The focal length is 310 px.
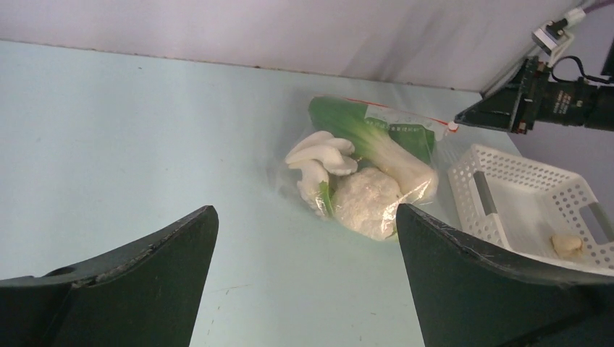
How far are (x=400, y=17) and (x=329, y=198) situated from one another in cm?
40.2

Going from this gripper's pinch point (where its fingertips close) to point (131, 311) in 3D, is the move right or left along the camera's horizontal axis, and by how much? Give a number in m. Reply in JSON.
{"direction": "left", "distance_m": 0.043}

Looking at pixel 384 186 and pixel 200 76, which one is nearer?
pixel 384 186

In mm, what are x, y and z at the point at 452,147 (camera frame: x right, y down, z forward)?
(310, -56, 673)

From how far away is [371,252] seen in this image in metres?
0.46

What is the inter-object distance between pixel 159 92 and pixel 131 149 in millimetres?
115

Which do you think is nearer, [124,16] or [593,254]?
[124,16]

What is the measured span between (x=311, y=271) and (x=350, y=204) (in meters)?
0.10

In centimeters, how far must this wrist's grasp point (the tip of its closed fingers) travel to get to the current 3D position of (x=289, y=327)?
27.1

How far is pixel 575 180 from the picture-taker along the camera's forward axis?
633 millimetres

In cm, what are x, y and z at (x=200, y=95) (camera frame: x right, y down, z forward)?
(-17.8, -12.9, 50.9)

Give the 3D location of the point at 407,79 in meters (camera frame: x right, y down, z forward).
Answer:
(0.237, -0.228, 0.753)

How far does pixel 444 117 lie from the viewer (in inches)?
28.70

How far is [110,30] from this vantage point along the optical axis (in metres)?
0.47

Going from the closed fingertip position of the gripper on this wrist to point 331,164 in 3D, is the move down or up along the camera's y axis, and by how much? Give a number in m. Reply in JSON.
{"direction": "up", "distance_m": 0.032}

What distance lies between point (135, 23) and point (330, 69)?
14.29 inches

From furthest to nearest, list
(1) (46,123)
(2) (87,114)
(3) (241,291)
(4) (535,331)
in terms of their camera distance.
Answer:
(2) (87,114) → (1) (46,123) → (3) (241,291) → (4) (535,331)

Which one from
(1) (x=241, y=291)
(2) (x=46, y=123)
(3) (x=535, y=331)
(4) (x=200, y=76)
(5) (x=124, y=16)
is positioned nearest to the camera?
(3) (x=535, y=331)

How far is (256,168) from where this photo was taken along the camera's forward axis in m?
0.47

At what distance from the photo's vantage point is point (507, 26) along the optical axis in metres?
0.69

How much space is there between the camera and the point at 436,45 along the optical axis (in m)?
0.68

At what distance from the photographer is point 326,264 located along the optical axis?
1.393 feet

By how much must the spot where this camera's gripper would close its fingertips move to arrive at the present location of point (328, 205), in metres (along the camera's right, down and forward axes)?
(0.027, 0.023, 0.265)

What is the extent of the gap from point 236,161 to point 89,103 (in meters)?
0.22

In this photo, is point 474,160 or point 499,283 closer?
point 499,283

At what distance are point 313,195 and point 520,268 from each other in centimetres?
34.6

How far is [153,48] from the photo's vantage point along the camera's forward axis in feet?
1.68
